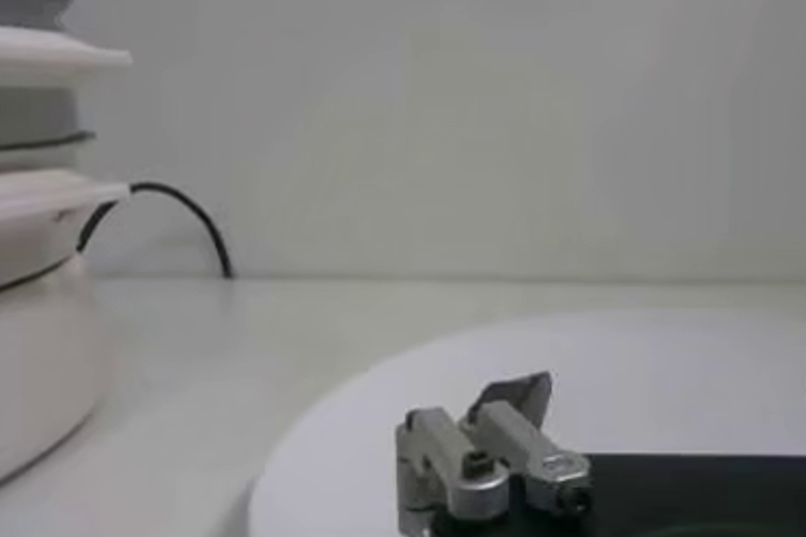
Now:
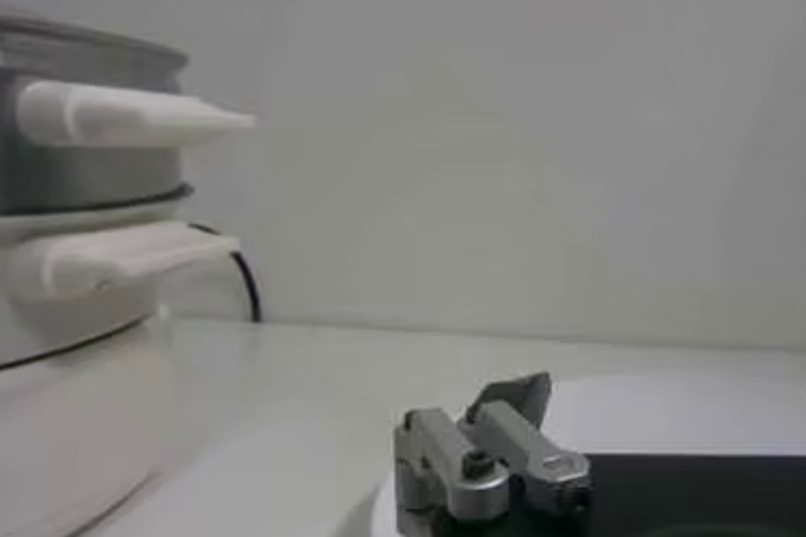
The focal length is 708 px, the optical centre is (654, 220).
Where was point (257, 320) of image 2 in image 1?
[224, 277]
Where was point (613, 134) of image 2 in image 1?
[573, 63]
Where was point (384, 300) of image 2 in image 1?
[353, 249]
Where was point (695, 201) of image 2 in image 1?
[664, 129]
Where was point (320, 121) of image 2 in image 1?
[268, 67]
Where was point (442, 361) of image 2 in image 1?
[407, 307]
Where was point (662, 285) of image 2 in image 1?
[636, 219]
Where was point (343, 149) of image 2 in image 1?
[295, 96]
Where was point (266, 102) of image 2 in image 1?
[211, 50]
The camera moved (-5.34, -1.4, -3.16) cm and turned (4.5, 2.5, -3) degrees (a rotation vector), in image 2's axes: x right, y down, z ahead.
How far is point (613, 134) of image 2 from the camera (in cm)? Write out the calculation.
In image 1: (573, 63)
Lens distortion: small
With the camera's turn undone = (573, 63) rotated by (-4.5, -2.5, 3) degrees = (550, 115)
Parallax in x = 550 - 613 = -63 px
Pixels from centre = 550 - 654 = -104 px
Depth = (focal length × move right - pixels from centre × move ahead) / parallax = (708 × (-5.34) - (-104) × (-3.16)) / (-63) = (-3780.72 - 328.64) / (-63) = -4109.36 / (-63) = 65.2 cm
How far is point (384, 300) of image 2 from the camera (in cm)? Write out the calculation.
In image 1: (353, 249)
Lens distortion: small
With the camera's turn undone = (353, 249) rotated by (-4.5, -2.5, 3) degrees = (311, 289)
Parallax in x = 311 - 384 = -73 px
Pixels from centre = 311 - 654 = -343 px
Depth = (focal length × move right - pixels from centre × move ahead) / parallax = (708 × (-5.34) - (-343) × (-3.16)) / (-73) = (-3780.72 - 1083.88) / (-73) = -4864.6 / (-73) = 66.6 cm
